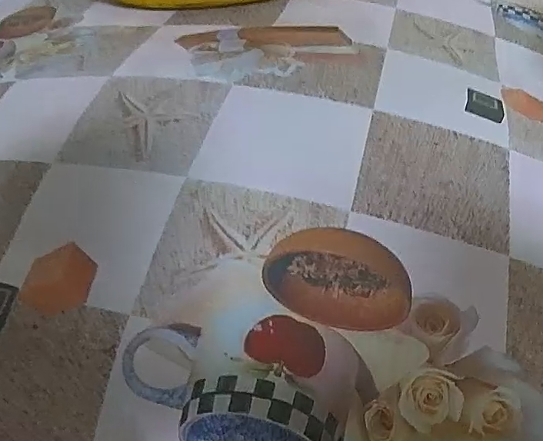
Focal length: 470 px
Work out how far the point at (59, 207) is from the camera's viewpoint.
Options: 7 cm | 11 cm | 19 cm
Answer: 19 cm
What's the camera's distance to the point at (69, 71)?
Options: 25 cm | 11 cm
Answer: 25 cm
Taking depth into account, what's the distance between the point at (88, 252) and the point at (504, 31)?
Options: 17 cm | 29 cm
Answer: 29 cm
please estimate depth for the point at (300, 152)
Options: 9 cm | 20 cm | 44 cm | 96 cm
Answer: 20 cm
